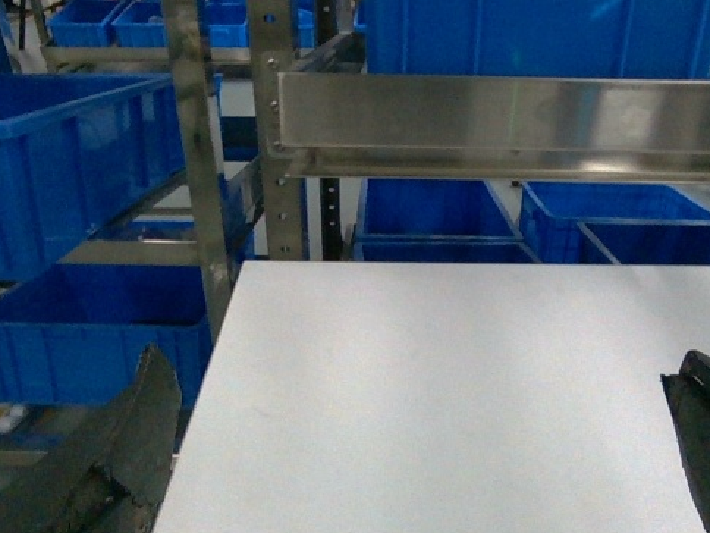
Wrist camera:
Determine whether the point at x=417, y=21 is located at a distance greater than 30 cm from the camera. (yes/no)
Yes
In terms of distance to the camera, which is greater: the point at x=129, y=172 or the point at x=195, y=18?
The point at x=129, y=172
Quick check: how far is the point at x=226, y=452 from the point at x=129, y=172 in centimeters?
59.3 cm
